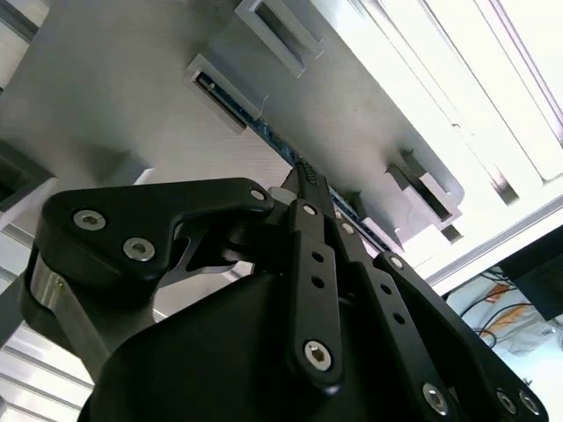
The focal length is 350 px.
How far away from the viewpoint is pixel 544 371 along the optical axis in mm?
1474

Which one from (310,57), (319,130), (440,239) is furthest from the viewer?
(440,239)

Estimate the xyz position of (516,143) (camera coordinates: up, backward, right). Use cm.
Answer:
(3.6, -19.0, 13.0)

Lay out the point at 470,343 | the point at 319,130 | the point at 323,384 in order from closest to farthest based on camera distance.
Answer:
the point at 323,384
the point at 470,343
the point at 319,130

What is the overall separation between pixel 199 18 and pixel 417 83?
10.9 cm

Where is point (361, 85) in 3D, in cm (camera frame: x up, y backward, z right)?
(5.9, -16.8, 3.9)

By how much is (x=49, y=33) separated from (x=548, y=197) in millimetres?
281

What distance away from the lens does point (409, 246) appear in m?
0.227

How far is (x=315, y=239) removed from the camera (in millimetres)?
104

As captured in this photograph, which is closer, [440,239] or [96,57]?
[96,57]

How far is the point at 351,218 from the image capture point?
0.176 m

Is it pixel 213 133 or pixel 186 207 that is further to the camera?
pixel 213 133

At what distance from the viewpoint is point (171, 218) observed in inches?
3.49

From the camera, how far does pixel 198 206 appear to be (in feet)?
0.322

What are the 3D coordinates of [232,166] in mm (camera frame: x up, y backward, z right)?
(23, -190, -26)

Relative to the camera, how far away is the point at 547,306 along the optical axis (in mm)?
946

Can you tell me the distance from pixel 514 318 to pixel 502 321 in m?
0.040

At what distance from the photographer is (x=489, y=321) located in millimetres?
1291

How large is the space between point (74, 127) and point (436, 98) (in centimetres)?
18.8

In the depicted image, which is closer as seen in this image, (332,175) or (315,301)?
(315,301)

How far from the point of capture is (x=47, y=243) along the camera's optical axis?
7.3 centimetres

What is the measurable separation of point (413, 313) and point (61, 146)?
18.8 centimetres

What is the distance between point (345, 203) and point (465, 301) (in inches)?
48.72
